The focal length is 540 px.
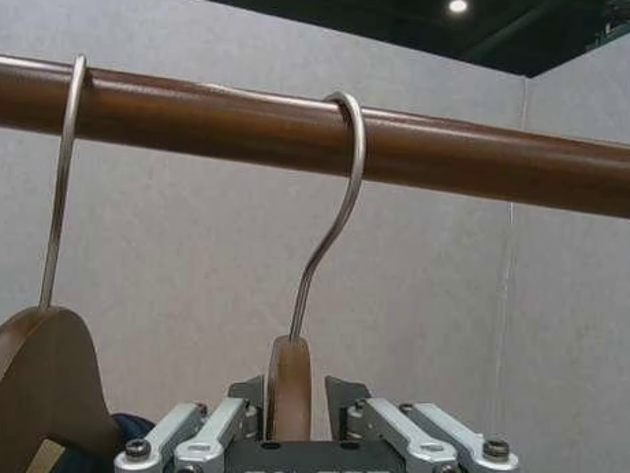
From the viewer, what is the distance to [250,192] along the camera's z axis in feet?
4.482

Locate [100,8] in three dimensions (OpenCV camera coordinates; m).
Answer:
(-0.484, -0.514, 1.211)

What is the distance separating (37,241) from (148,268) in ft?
0.885

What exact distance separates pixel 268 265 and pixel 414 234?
14.84 inches

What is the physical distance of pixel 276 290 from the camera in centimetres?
138.0

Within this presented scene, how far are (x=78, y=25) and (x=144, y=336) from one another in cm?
74.0

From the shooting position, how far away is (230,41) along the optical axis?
1.290 metres

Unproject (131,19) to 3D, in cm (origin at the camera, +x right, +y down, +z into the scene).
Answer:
(-41.7, -49.3, 122.7)

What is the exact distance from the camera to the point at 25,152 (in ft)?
4.091

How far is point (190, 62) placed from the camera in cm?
124.8

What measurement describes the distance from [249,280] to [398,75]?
63.2cm

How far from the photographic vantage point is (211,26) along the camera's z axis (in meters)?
1.278

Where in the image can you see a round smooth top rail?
(455, 157)

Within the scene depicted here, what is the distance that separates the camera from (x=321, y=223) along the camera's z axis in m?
1.409

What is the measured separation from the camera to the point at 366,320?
4.552ft
